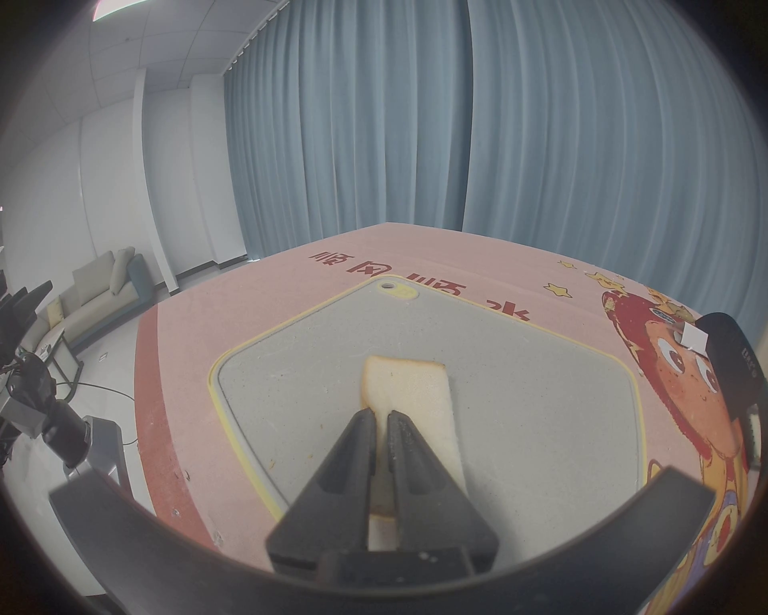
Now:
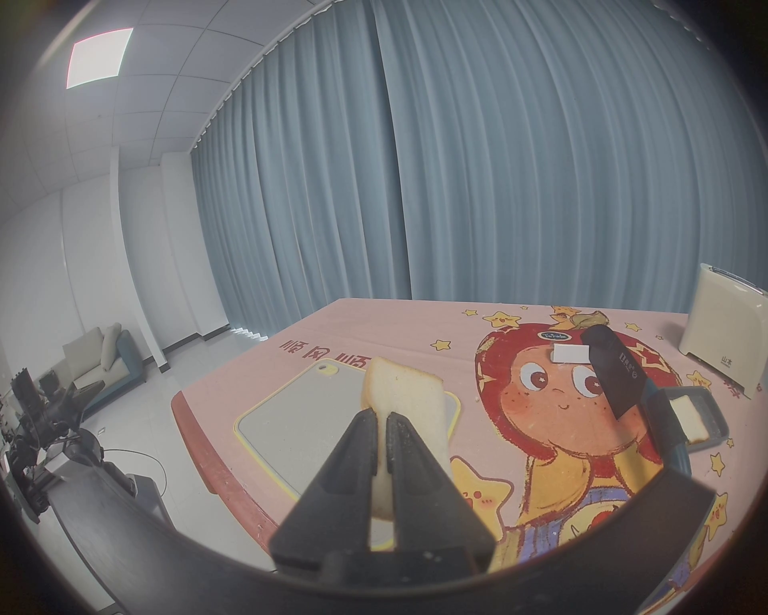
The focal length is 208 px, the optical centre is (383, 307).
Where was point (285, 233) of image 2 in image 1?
[321, 157]
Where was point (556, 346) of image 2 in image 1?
[685, 327]
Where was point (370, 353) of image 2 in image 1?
[460, 280]
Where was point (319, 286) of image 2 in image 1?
[351, 218]
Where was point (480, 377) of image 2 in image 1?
[627, 341]
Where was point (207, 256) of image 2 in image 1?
[231, 182]
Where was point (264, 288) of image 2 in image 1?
[288, 218]
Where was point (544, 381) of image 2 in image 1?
[681, 363]
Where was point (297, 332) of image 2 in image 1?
[333, 245]
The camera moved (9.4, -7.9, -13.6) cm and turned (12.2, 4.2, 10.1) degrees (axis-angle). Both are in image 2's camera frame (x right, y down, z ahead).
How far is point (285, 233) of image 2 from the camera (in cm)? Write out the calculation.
In image 1: (321, 157)
Lens distortion: too large to triangulate
Depth ≈ 147.1 cm
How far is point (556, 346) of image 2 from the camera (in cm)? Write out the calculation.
In image 1: (685, 327)
Lens distortion: too large to triangulate
Depth ≈ 25.3 cm
